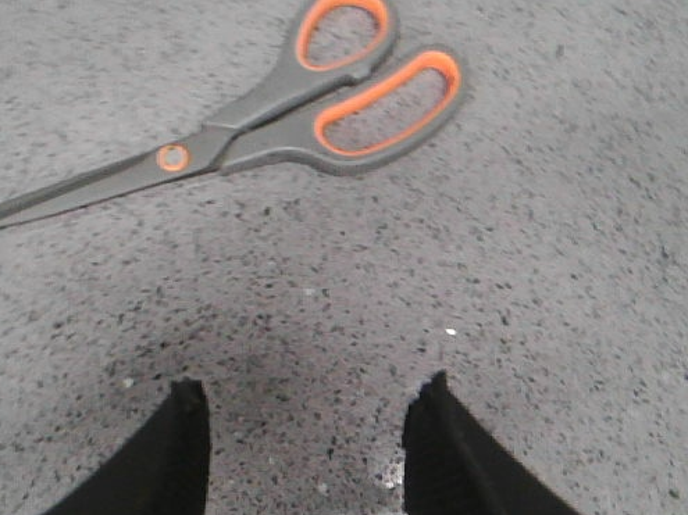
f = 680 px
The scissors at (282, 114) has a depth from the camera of 27 centimeters.
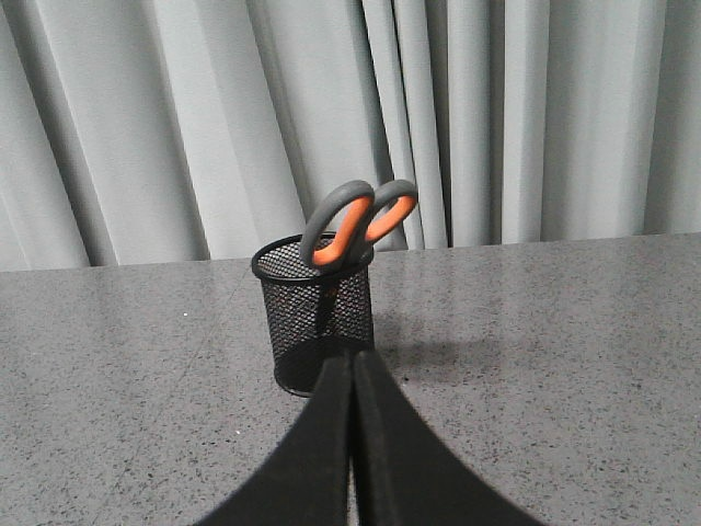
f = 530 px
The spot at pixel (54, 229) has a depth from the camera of 67 centimeters.
